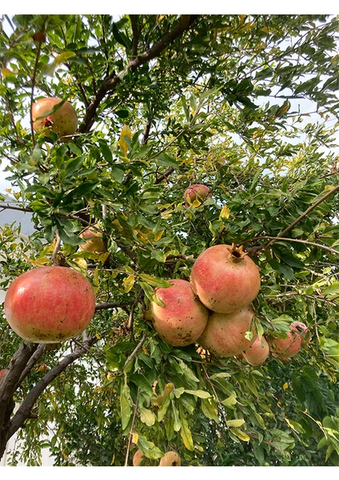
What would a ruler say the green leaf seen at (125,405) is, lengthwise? Approximately 57 mm.
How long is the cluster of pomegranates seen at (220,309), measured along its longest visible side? Around 211 mm, longest side.
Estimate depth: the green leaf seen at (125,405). The camera is 494 mm from the green leaf seen at (125,405).
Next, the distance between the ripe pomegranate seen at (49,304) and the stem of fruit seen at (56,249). Estimated: 75 mm.
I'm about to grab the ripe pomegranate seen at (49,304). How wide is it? Something like 92 mm.
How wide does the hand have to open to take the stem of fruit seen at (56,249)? Approximately 6 mm.
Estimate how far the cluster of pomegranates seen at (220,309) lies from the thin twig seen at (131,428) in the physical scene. It's about 185 mm.
